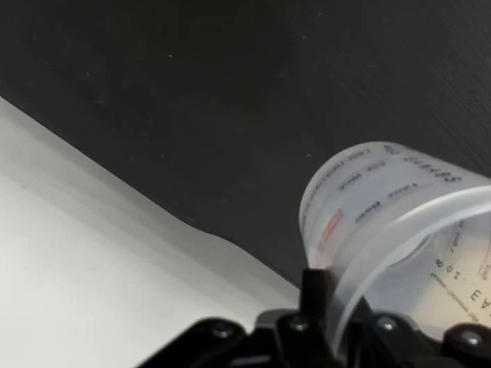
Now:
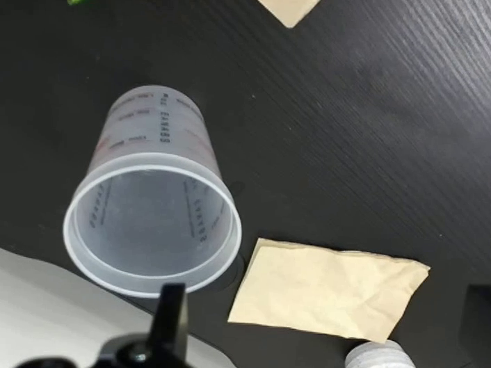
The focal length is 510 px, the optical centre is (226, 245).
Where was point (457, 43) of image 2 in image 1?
out of view
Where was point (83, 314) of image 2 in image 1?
[245, 295]
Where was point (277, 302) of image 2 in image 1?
hidden
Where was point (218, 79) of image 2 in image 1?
[456, 40]
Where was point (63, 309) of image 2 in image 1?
[225, 288]
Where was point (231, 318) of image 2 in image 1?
hidden
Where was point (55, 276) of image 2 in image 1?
[223, 253]
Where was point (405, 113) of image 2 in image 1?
out of view
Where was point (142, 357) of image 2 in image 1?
on the gripper
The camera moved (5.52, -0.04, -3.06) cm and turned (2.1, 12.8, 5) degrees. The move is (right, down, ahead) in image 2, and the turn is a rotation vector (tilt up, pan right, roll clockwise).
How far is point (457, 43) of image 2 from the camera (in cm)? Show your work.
Same point in image 1: out of view, so can't triangulate
Depth ≈ 32.7 cm
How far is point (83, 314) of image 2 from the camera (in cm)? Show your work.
Same point in image 1: (245, 295)
Lens distortion: small
Without the rotation = (245, 295) rotated by (-2.1, -12.8, -5) degrees = (135, 318)
Shift in x = 135 − 83 = 52 px
Pixels from centre = 135 − 226 = -91 px
Depth = (focal length × move right − pixels from centre × move ahead) / shift = (510 × 5.52 − (-91) × (-3.06)) / 52 = (2815.2 − 278.46) / 52 = 2536.74 / 52 = 48.8 cm
